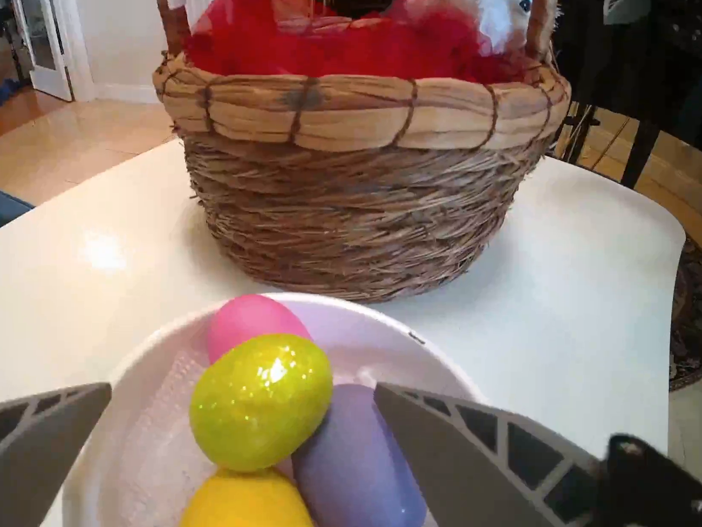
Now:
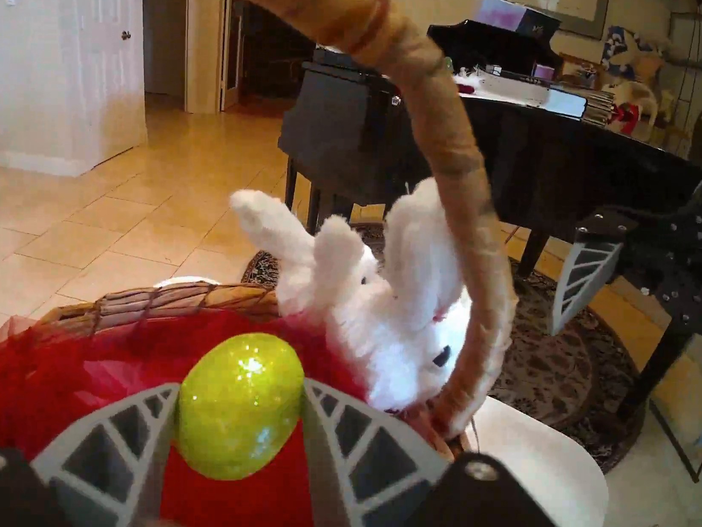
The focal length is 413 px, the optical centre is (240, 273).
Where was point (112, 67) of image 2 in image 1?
out of view
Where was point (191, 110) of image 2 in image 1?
hidden
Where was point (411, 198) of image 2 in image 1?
out of view
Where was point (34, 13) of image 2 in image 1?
out of view
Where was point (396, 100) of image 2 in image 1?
out of view
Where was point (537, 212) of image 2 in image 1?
[631, 97]
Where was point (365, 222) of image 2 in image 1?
hidden
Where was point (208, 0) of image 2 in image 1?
out of view
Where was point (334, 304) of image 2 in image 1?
out of view
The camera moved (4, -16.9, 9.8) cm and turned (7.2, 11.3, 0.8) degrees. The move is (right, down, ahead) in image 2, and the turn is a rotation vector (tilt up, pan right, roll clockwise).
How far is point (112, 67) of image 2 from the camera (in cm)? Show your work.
In image 1: out of view, so can't triangulate
Depth by eye ≈ 295.7 cm
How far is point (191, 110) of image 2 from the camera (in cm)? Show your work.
In image 1: hidden, so can't triangulate
Depth by eye ≈ 431.1 cm
